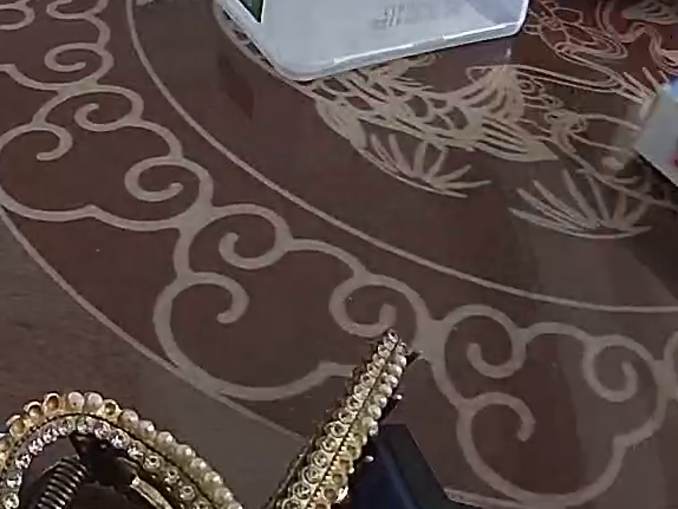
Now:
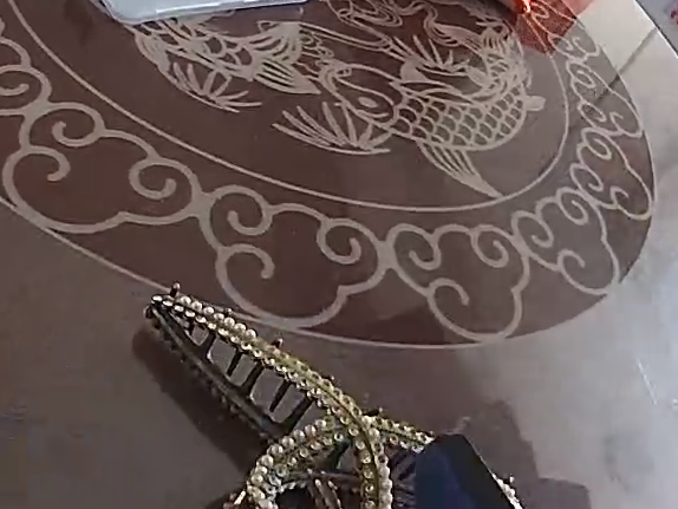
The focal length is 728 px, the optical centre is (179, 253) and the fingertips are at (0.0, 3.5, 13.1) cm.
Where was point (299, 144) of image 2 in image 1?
[544, 234]
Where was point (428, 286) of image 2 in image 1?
out of view
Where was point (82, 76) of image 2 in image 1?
[253, 165]
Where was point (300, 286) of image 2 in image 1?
[568, 445]
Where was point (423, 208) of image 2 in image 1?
out of view
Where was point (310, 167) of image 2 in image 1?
[560, 266]
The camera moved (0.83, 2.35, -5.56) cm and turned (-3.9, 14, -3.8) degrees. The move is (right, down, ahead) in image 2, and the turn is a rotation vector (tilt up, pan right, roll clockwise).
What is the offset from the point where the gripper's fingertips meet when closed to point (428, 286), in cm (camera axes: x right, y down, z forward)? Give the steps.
In image 1: out of view, so can't triangulate
Depth by eye ≈ 20.9 cm
Right of the camera ≈ 7.4 cm
Down from the camera ≈ 1.0 cm
Offset = (right, down, depth) − fingertips = (7.4, 1.0, 20.9) − (0.0, 3.5, 13.1) = (7.4, -2.5, 7.8) cm
Between the fingers? no
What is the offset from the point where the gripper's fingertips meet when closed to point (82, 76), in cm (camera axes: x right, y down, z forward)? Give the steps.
In image 1: (253, 165)
Lens distortion: too large to triangulate
Depth by eye ≈ 22.3 cm
Right of the camera ≈ -3.1 cm
Down from the camera ≈ -5.6 cm
Offset = (right, down, depth) − fingertips = (-3.1, -5.6, 22.3) − (0.0, 3.5, 13.1) = (-3.1, -9.1, 9.2) cm
Between the fingers? no
